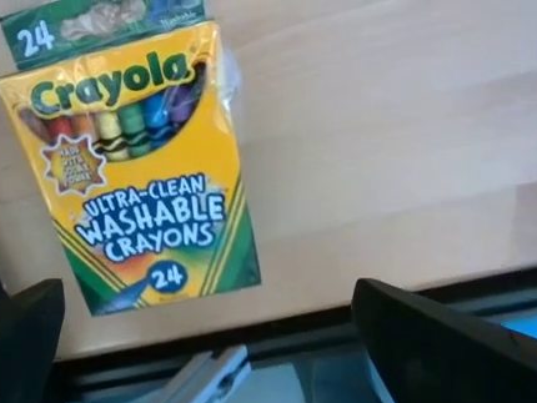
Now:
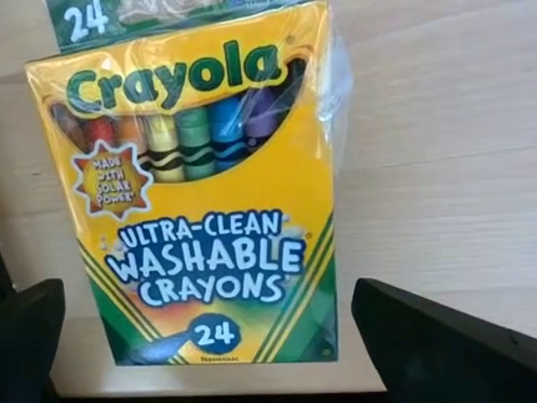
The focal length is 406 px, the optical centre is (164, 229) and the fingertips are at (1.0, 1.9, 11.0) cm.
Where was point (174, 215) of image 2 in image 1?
[125, 186]
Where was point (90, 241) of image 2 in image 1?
[61, 215]
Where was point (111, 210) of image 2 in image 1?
[76, 188]
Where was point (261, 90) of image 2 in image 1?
[177, 87]
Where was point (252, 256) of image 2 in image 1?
[187, 210]
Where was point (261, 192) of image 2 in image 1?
[187, 161]
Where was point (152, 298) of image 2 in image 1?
[116, 255]
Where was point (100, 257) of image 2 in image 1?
[70, 227]
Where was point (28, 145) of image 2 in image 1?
out of view
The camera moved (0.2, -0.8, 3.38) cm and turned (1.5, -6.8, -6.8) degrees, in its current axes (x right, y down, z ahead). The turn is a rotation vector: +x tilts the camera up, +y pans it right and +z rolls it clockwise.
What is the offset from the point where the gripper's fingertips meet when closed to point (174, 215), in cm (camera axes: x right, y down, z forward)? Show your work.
Same point in image 1: (125, 186)
Lens distortion: small
Corrected for the turn = (125, 186) rotated by (-1.5, 6.8, 6.8) degrees = (178, 195)
Parallax in y = 195 - 215 = -20 px
Pixels from centre = 195 - 229 = -34 px
Depth = (focal length · move down - pixels from centre · move ahead) / parallax = (406 · (-0.8) - (-34) · 3.38) / (-20) = (-324.8 - (-114.92)) / (-20) = -209.88 / (-20) = 10.5 cm
Right of the camera = (x - centre x) · depth / focal length = (174 - 164) · 10.5 / 406 = 0.3 cm
Down from the camera = (y - centre y) · depth / focal length = (215 - 229) · 10.5 / 406 = -0.4 cm
From the fingertips = (right, down, depth) - fingertips = (0.3, -0.4, 10.5) - (1.0, 1.9, 11.0) = (-0.7, -2.3, -0.5) cm
Would the fingertips close on that exact spot? no
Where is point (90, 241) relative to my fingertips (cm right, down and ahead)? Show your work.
Same point in image 1: (61, 215)
Lens distortion: small
Corrected for the turn = (61, 215) rotated by (-1.5, 6.8, 6.8) degrees = (113, 217)
Parallax in y = 217 - 241 = -24 px
Pixels from centre = 217 - 229 = -12 px
Depth = (focal length · move down - pixels from centre · move ahead) / parallax = (406 · (-0.8) - (-12) · 3.38) / (-24) = (-324.8 - (-40.56)) / (-24) = -284.24 / (-24) = 11.8 cm
Right of the camera = (x - centre x) · depth / focal length = (90 - 164) · 11.8 / 406 = -2.2 cm
Down from the camera = (y - centre y) · depth / focal length = (241 - 229) · 11.8 / 406 = 0.3 cm
From the fingertips = (right, down, depth) - fingertips = (-2.2, 0.3, 11.8) - (1.0, 1.9, 11.0) = (-3.2, -1.6, 0.8) cm
Would the fingertips close on that exact spot? maybe
